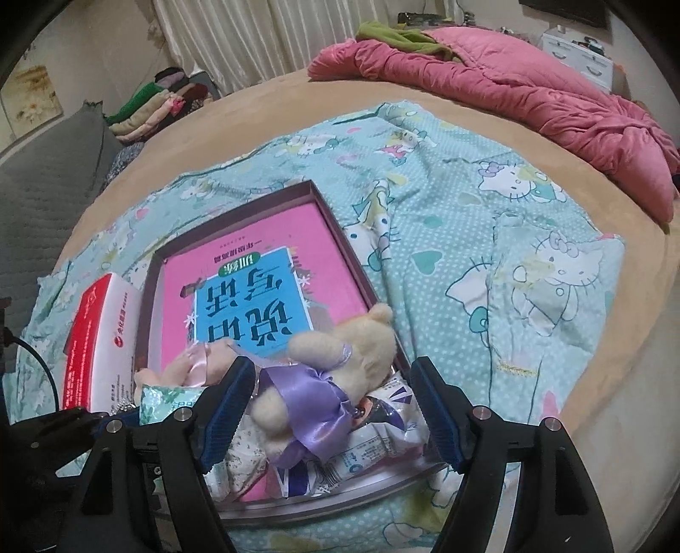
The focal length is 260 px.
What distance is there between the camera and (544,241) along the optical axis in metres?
0.201

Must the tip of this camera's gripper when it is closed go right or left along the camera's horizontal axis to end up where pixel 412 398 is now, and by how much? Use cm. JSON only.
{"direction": "right", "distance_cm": 4.3}

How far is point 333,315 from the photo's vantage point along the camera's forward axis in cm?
21.7

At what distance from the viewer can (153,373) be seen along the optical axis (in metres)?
0.167

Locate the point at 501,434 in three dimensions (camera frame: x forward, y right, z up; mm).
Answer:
(62, 53, -46)

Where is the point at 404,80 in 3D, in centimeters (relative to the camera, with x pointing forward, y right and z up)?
(57.1, 20.5, 62.4)

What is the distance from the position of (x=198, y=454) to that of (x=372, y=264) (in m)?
0.206

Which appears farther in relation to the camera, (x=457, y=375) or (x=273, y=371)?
(x=457, y=375)

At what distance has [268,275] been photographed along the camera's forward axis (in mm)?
257

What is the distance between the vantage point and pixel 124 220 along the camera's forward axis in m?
0.473

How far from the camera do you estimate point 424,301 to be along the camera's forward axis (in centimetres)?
20.2

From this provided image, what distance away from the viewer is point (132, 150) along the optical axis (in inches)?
40.99

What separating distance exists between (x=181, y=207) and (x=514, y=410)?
21.91 inches

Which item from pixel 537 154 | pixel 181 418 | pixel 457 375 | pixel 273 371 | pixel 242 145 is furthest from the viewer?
pixel 242 145

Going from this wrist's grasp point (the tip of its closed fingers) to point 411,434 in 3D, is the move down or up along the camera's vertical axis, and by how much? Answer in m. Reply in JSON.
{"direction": "down", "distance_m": 0.035}

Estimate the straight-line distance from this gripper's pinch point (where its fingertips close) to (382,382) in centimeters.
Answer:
3.9

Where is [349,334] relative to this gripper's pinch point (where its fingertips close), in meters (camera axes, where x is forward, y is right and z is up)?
(0.009, 0.006, 0.014)

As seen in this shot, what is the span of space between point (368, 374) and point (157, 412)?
13.2cm

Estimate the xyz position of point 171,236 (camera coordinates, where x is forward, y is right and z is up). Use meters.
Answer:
(0.370, -0.273, 0.091)

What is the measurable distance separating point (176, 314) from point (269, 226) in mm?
148

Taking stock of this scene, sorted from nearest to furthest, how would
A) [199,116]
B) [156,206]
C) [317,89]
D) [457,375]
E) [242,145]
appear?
[457,375], [156,206], [242,145], [317,89], [199,116]

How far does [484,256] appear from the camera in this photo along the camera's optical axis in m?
0.212

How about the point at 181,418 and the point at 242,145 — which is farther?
the point at 242,145

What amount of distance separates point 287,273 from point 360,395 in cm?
15.5

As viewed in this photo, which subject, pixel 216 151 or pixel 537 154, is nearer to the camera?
pixel 537 154

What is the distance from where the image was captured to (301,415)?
0.103 metres

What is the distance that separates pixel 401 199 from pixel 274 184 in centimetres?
20.2
